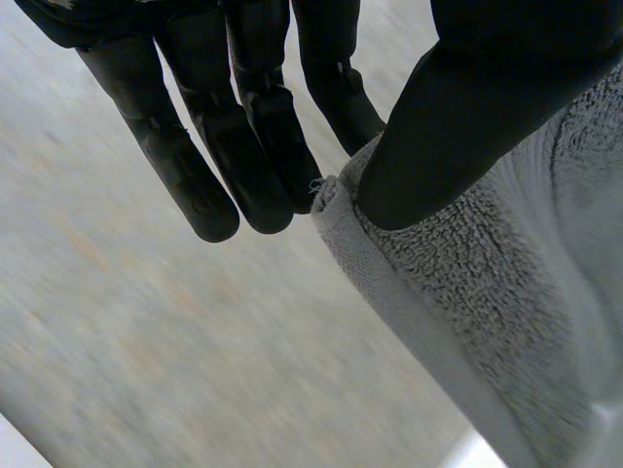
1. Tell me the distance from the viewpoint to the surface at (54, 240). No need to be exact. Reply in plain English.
The surface at (54, 240) sits about 21 inches away.
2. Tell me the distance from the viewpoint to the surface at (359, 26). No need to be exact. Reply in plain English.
The surface at (359, 26) sits about 24 inches away.
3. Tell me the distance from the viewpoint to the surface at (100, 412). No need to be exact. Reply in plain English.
The surface at (100, 412) sits about 20 inches away.
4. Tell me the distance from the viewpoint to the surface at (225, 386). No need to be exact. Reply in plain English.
The surface at (225, 386) sits about 21 inches away.
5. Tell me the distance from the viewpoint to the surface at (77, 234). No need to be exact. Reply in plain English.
The surface at (77, 234) sits about 21 inches away.
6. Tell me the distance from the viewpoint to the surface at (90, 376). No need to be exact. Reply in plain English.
The surface at (90, 376) sits about 21 inches away.
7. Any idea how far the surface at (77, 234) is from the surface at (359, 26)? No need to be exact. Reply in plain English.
That's roughly 21 inches.
